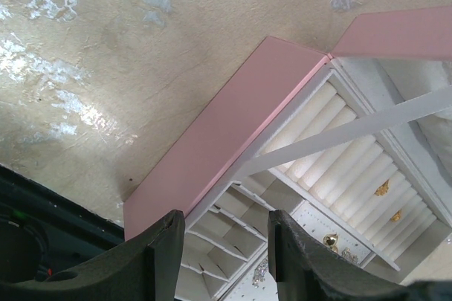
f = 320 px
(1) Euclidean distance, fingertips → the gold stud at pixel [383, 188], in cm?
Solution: 15.1
